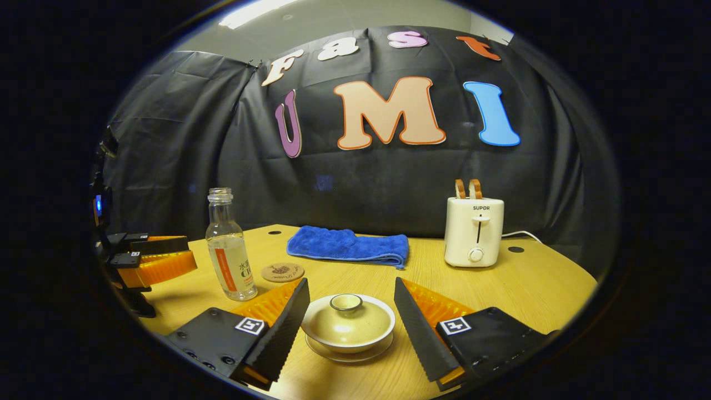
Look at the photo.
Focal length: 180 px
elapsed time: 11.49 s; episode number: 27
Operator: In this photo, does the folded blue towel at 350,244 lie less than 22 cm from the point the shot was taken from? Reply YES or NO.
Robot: NO
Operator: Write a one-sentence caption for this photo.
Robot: A robot gripper's view of a tabletop with household items in front of a dark curtain decorated with colorful letters.
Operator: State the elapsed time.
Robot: 11.49 s
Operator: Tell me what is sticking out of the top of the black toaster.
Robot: The toaster is white, not black, and what look like slices of bread are sticking out of its top.
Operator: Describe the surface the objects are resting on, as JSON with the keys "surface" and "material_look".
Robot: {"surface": "table", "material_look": "light wood"}
